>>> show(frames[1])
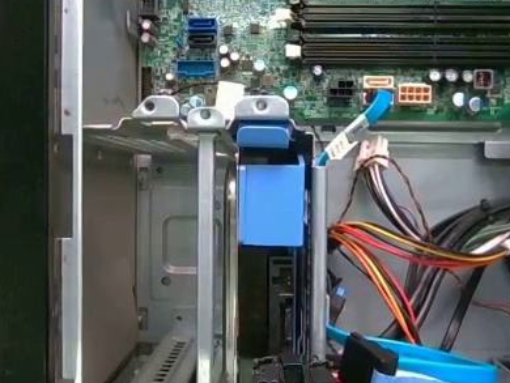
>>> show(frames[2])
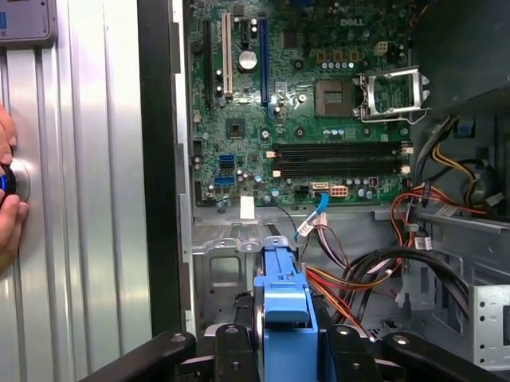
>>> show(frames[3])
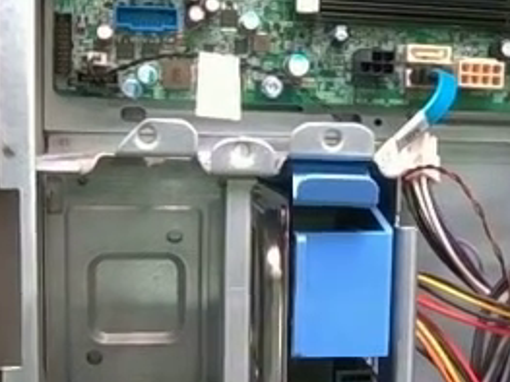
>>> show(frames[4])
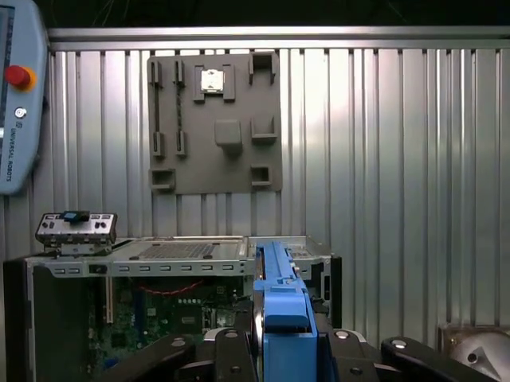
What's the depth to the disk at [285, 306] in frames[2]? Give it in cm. 12.0 cm.
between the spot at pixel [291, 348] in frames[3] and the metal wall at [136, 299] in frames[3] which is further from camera The metal wall at [136, 299] in frames[3].
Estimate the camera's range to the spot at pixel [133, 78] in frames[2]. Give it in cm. 36.0 cm.
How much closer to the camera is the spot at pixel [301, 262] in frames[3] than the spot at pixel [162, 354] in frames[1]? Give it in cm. 13.1 cm.
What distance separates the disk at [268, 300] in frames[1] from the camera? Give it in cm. 17.4 cm.
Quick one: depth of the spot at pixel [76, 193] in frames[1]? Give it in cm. 16.2 cm.
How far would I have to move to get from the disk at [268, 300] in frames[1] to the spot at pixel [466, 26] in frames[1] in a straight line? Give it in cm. 21.8 cm.
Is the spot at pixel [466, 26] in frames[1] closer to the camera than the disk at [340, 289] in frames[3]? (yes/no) No.
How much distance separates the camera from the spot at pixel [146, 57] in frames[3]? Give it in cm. 28.9 cm.
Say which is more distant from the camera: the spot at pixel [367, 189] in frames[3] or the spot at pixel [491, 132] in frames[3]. The spot at pixel [491, 132] in frames[3].
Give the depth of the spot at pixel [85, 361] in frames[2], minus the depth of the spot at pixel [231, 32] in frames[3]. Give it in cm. 7.2 cm.
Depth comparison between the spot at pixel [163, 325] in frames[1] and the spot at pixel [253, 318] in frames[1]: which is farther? The spot at pixel [163, 325] in frames[1].
